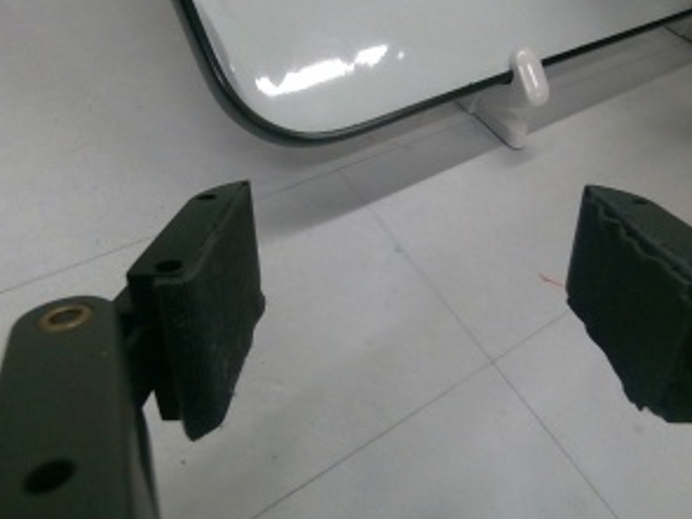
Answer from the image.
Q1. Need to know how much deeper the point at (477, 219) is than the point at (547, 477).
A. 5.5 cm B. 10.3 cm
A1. A

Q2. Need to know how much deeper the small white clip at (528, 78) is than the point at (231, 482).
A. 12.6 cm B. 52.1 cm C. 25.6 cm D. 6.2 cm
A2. D

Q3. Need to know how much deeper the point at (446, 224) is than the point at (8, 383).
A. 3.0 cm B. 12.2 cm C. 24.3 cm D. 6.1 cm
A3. B

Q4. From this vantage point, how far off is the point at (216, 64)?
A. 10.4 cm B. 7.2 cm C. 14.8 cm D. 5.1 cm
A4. C

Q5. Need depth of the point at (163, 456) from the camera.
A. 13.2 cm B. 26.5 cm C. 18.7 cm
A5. A

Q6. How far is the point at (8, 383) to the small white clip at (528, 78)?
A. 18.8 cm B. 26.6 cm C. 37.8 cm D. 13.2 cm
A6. A

